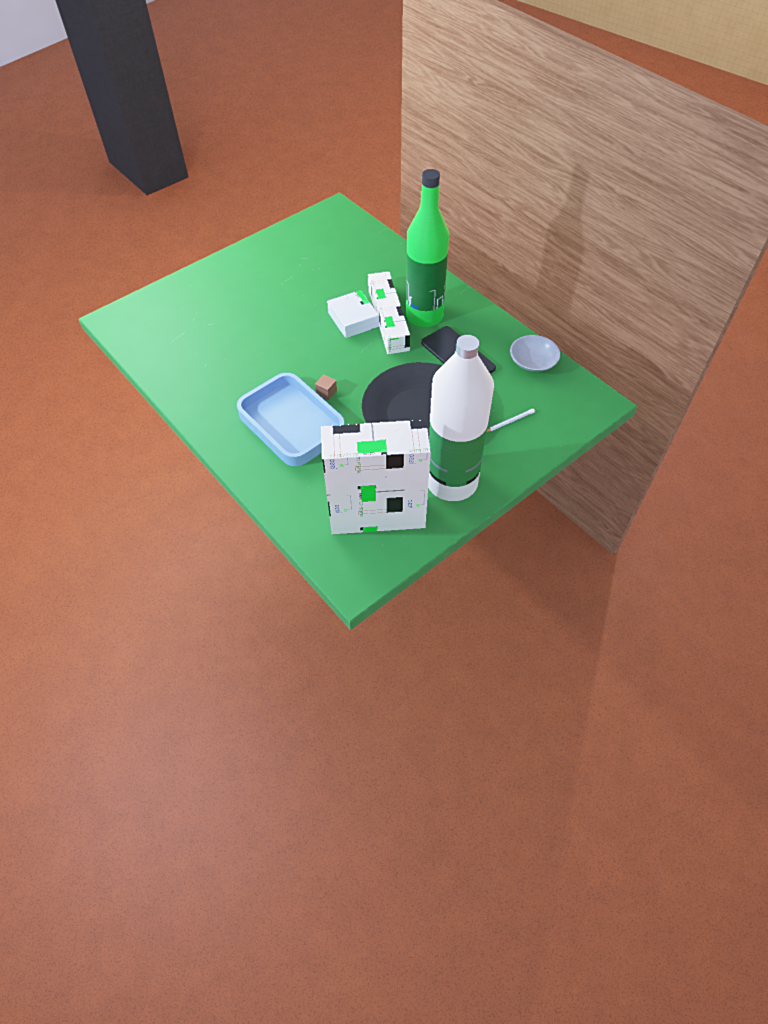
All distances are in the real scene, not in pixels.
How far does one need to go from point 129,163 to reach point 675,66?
8.560ft

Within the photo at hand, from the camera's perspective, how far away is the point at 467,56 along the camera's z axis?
146.6 cm

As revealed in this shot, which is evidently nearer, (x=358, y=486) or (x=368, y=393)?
(x=358, y=486)

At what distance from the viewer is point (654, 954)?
1.490 metres

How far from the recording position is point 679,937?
59.31 inches

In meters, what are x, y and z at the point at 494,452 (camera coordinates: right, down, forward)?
(0.193, -0.104, 1.284)

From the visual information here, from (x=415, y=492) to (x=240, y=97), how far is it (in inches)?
120.76

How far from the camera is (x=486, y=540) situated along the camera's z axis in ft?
6.716

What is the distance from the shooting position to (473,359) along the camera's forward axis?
1002 millimetres

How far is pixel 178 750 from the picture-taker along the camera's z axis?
1729 millimetres

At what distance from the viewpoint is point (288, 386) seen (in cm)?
137.3

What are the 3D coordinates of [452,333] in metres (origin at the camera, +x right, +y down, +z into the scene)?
(0.134, -0.350, 1.442)

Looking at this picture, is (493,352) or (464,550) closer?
(493,352)

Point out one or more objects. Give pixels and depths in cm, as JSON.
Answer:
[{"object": "box", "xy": [353, 314], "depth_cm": 144.1}]

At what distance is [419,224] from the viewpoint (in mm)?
1297

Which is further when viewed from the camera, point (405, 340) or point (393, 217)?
point (393, 217)

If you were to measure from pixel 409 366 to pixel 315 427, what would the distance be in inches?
8.50

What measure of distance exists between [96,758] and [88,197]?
2.300 meters
